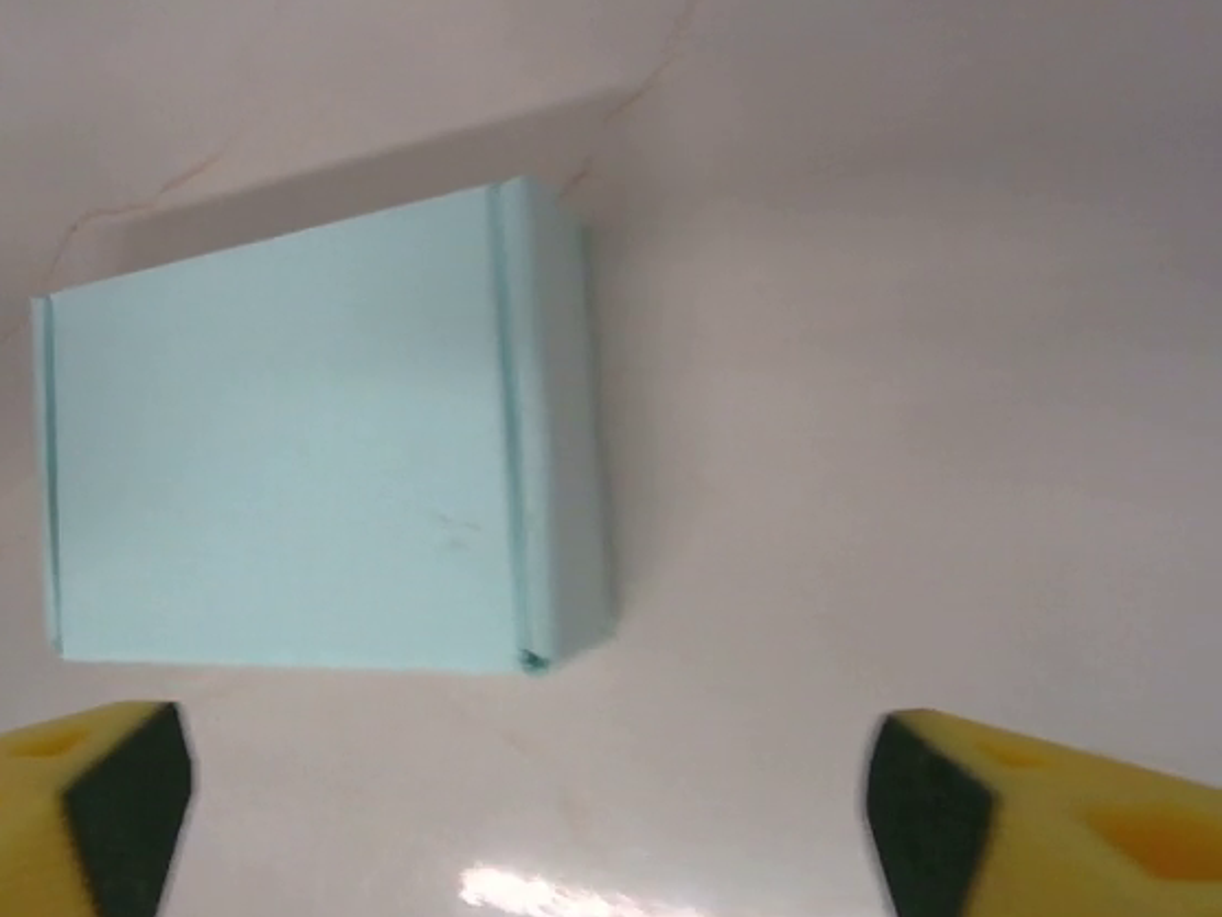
To fit around the box at (323,437), the fingers should spread 10cm.
From where the picture was taken, the box at (323,437) is about 20cm away.
